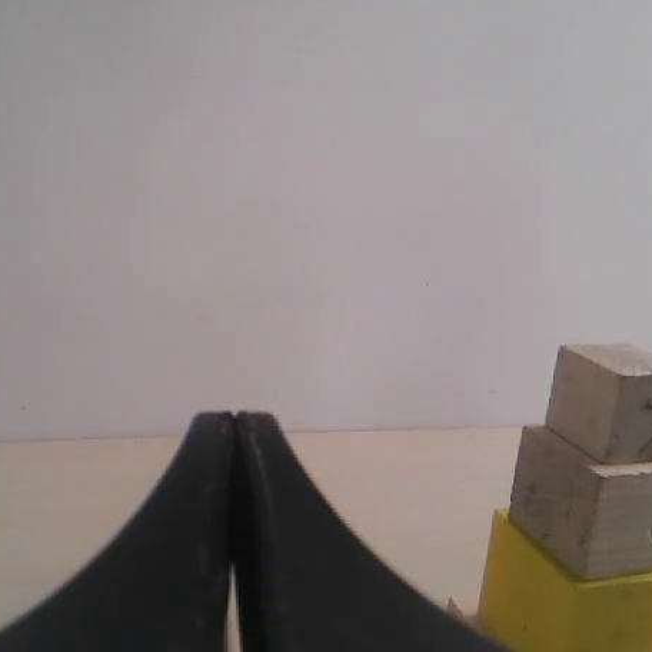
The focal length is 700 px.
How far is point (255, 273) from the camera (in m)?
0.703
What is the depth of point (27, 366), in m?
0.677
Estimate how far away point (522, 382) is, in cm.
80.3
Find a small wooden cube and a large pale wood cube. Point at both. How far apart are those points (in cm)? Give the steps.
Small wooden cube: at (622, 398), depth ≈ 29.3 cm
Large pale wood cube: at (609, 522), depth ≈ 29.5 cm
Gap in the image plane ≈ 5.2 cm
Depth gap = 29.5 - 29.3 = 0.2 cm
Total distance = √(gap in the image plane² + depth gap²) = √(5.2² + 0.2²) = 5.2 cm
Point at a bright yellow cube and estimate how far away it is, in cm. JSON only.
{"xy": [539, 608], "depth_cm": 31.8}
